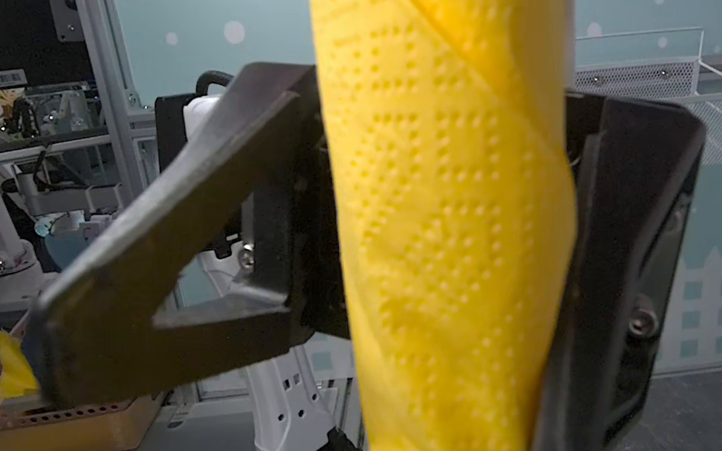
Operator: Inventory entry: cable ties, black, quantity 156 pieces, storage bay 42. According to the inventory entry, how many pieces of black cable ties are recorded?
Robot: The entry records 156 pieces.
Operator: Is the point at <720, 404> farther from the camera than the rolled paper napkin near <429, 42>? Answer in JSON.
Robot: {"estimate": true}
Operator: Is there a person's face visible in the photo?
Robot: No, there isn't.
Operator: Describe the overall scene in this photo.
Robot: A black gripper is seen close up, with a yellow, dot-embossed roll between its jaws. Behind it are a pale blue-green wall with light spots, a white mesh rack and some white robotic-looking equipment. The left side shows a metal frame and a cluttered work area.
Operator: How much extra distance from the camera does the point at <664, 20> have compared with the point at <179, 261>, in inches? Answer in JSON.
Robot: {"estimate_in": 22}
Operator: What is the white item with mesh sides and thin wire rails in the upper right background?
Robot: It appears to be a white wire mesh rack or basket.
